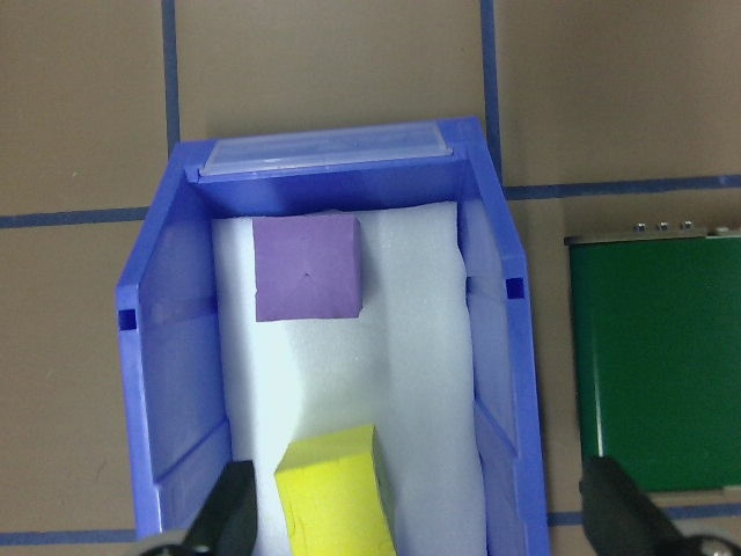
1. check: width of the purple block at <307, 255> < 13 centimetres?
Yes
2. Using depth, how far is the yellow block at <330, 477> from the purple block at <307, 255>? Round it. Don't use digits.
Thirteen centimetres
